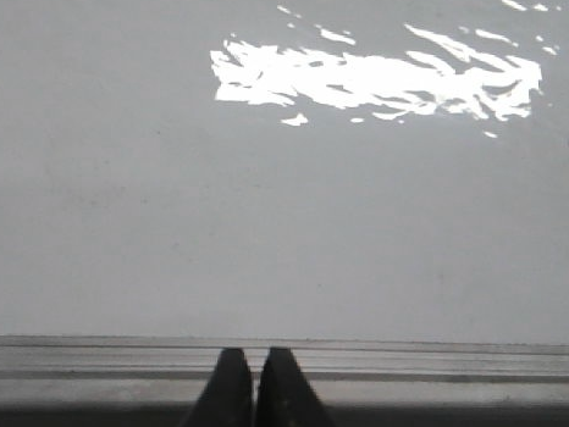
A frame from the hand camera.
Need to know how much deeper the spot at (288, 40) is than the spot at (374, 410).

by 37 mm

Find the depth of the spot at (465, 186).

Roughly 211 mm.

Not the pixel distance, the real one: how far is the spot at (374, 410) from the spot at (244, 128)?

That's roughly 96 mm.

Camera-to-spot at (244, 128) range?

It's 199 mm away.

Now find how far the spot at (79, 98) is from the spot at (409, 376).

About 132 mm.

